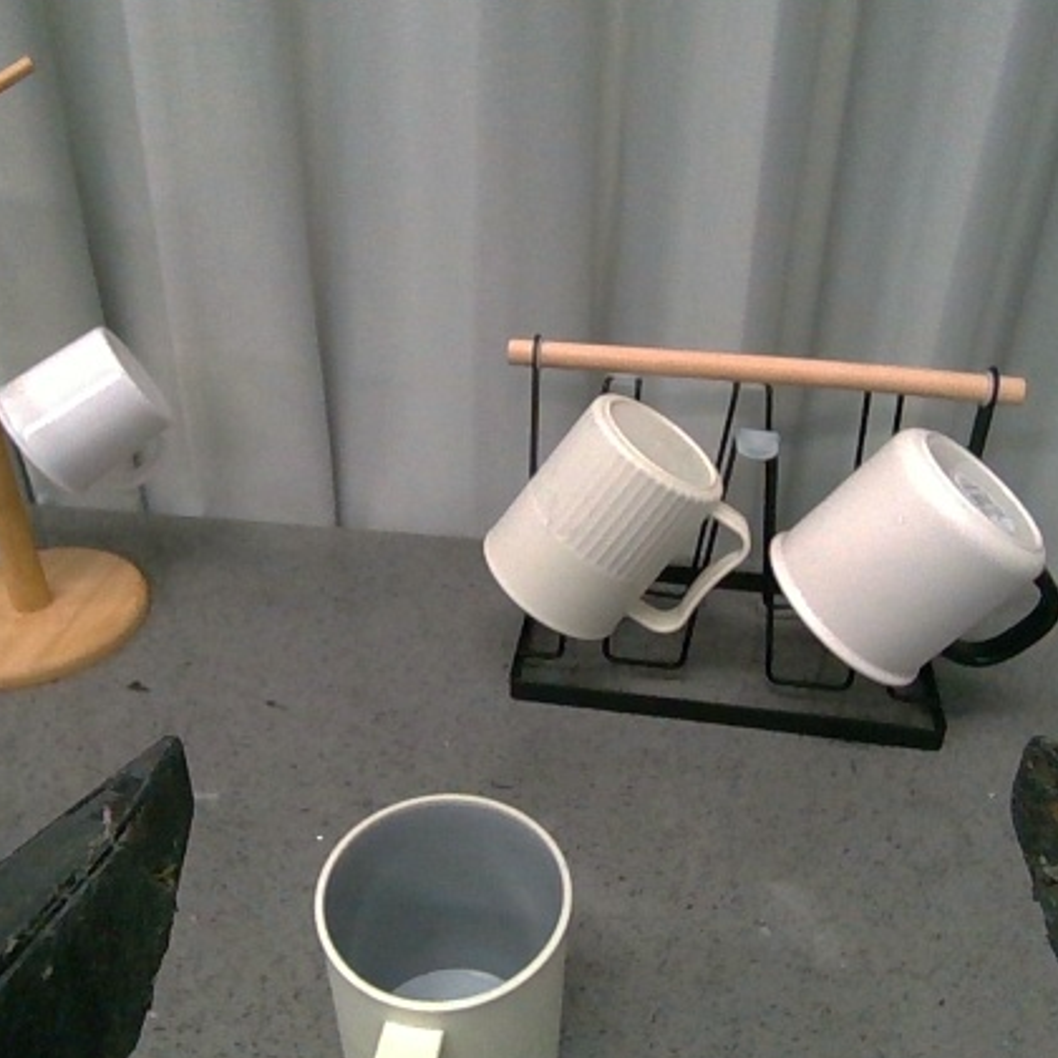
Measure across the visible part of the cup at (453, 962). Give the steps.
Physical size ~ 7.1 cm
Edge pixels: (326, 962), (563, 962)
Size in pixels = 563 - 326 = 237 px
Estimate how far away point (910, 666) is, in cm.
46.3
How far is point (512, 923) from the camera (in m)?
0.375
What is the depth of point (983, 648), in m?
0.490
